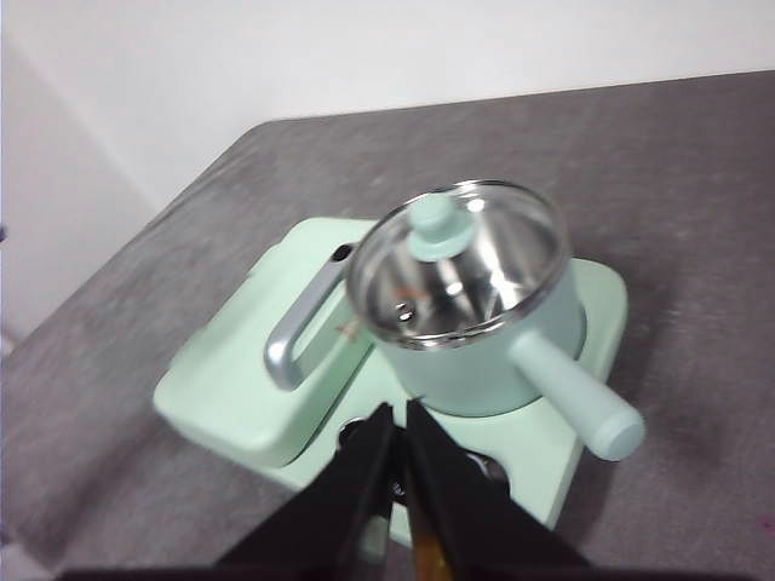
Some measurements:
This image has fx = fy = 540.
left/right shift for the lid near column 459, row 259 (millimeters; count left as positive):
-40
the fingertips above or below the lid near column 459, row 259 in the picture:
below
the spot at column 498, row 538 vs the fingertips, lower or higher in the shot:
lower
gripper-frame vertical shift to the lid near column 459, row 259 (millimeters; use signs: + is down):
39
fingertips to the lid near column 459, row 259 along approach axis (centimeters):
23.4
